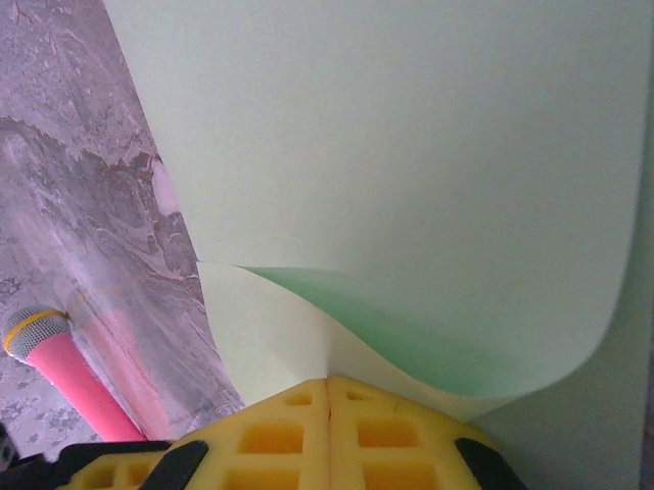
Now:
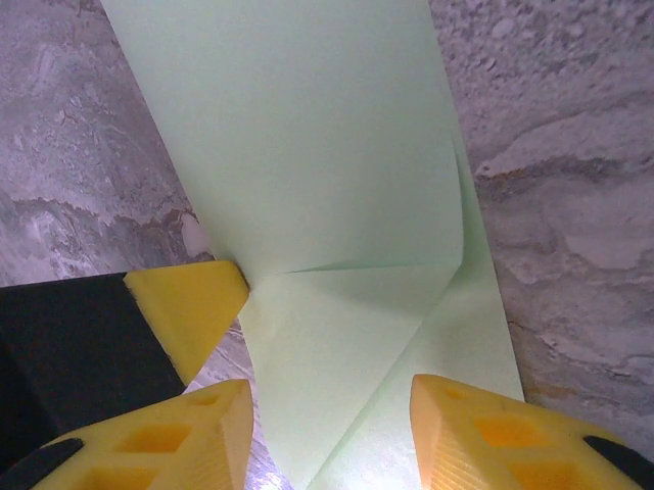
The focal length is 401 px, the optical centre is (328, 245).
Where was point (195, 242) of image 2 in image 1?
[167, 198]
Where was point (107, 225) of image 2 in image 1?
[75, 159]
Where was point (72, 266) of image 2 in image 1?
[47, 200]
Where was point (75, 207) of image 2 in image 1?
[42, 133]
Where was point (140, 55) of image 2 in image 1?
out of view
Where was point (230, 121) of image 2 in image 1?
[208, 34]
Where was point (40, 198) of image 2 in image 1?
[9, 117]
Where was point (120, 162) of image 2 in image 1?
[81, 82]
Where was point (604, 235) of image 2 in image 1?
out of view
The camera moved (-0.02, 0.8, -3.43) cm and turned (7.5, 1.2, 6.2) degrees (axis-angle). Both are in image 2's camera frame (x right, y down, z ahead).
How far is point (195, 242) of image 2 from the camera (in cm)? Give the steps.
In image 1: (167, 198)
Lens distortion: small
Corrected for the turn = (167, 198) rotated by (-7.5, -1.2, -6.2) degrees = (156, 269)
Shift in x = 156 - 195 = -39 px
Pixels from centre = 156 - 328 = -172 px
Depth = (focal length * move right - pixels from centre * move ahead) / shift = (401 * (-0.02) - (-172) * (-3.43)) / (-39) = (-8.02 - 589.96) / (-39) = -597.98 / (-39) = 15.3 cm
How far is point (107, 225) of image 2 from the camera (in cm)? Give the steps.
In image 1: (75, 159)
Lens distortion: small
Corrected for the turn = (75, 159) rotated by (-7.5, -1.2, -6.2) degrees = (62, 240)
Shift in x = 62 - 107 = -45 px
Pixels from centre = 62 - 328 = -266 px
Depth = (focal length * move right - pixels from centre * move ahead) / shift = (401 * (-0.02) - (-266) * (-3.43)) / (-45) = (-8.02 - 912.38) / (-45) = -920.4 / (-45) = 20.5 cm
